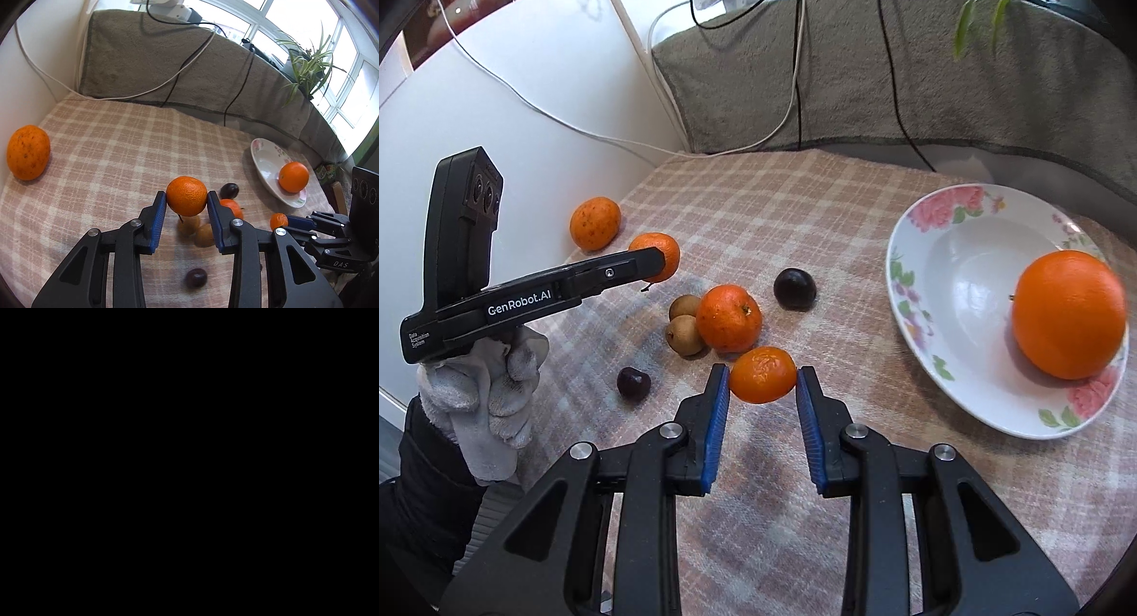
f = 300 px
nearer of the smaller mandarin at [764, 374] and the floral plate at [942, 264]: the smaller mandarin
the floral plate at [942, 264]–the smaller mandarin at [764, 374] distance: 0.135 m
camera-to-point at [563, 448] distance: 0.176 m
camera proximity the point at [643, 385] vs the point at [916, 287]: the point at [916, 287]
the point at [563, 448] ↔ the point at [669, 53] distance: 0.474 m
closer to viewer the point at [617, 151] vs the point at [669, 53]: the point at [669, 53]
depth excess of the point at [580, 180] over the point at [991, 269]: 0.178 m
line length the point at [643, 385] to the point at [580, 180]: 0.319 m
